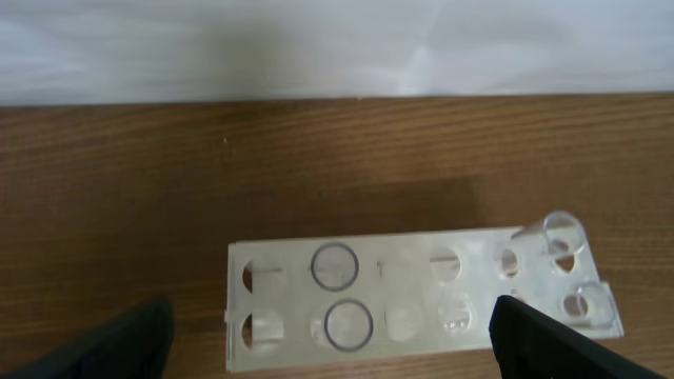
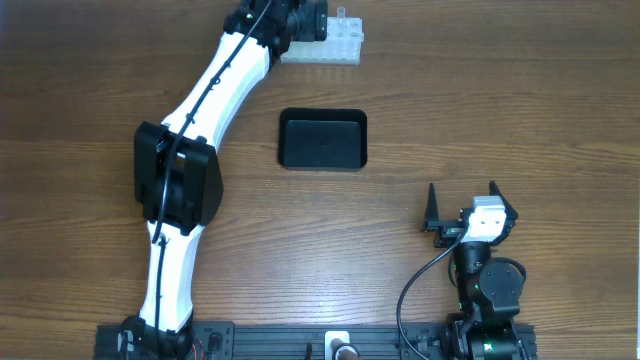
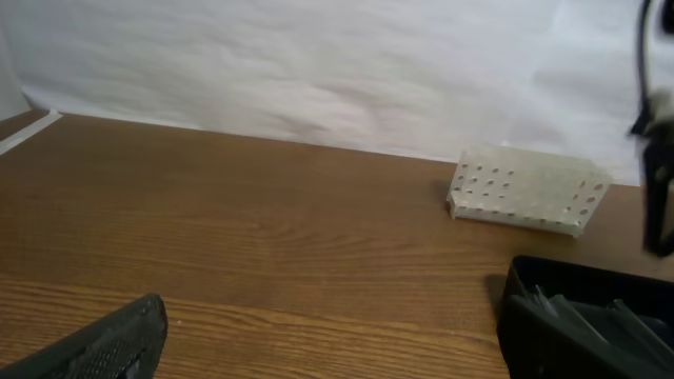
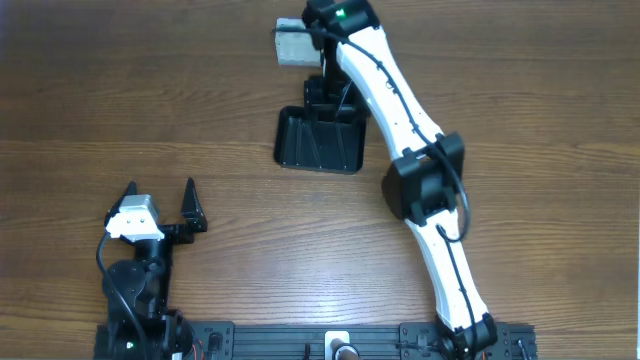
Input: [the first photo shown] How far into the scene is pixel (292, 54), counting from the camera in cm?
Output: 25.2
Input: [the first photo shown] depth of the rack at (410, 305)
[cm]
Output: 15.5
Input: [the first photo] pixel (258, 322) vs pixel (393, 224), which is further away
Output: pixel (393, 224)
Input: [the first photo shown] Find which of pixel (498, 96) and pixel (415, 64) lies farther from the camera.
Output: pixel (498, 96)
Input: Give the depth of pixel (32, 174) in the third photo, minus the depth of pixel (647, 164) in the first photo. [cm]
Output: 15.7
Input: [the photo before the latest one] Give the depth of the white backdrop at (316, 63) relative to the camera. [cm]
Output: 57.9
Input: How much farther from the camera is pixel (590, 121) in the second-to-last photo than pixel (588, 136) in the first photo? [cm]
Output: 28.6
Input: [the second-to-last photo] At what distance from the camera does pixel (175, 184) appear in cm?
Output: 47.5
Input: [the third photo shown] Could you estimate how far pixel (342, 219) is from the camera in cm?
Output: 44.6
